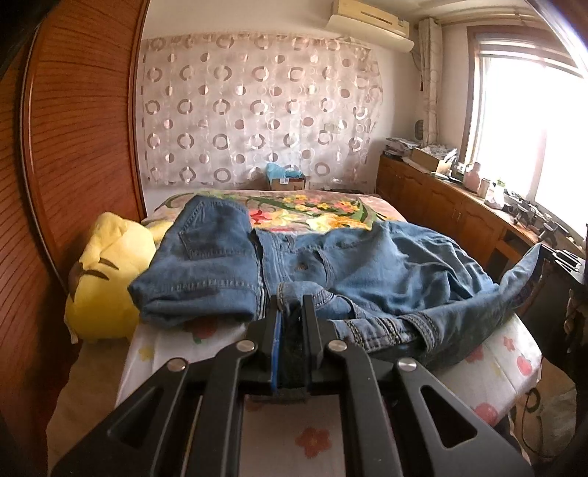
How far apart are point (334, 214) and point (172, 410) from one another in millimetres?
1255

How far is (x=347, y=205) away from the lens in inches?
54.00

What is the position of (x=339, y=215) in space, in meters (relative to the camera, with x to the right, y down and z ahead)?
(0.258, -0.156, 1.242)

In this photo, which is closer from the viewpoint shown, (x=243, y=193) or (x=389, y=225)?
(x=389, y=225)

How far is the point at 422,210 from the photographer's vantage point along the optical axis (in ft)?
5.41

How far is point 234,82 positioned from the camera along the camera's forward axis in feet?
4.86

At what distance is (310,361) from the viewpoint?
2.80 inches

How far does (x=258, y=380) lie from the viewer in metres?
0.06

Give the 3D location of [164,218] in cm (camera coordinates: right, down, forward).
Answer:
(-61.9, -12.2, 95.9)

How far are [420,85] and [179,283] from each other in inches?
108.32

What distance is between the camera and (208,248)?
32.9cm

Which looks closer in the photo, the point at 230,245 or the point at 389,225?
the point at 230,245

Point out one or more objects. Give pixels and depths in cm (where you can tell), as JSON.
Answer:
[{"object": "yellow plush toy", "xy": [107, 279], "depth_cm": 37.0}, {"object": "wooden wardrobe", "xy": [74, 147]}, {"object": "white printed sheet", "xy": [312, 433], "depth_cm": 15.8}]

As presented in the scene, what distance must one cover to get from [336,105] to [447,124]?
108.8cm

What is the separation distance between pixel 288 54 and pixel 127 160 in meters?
1.56

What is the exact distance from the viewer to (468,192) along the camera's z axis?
1.26m

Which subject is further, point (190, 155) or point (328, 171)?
point (328, 171)

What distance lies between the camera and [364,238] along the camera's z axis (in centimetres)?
45.9
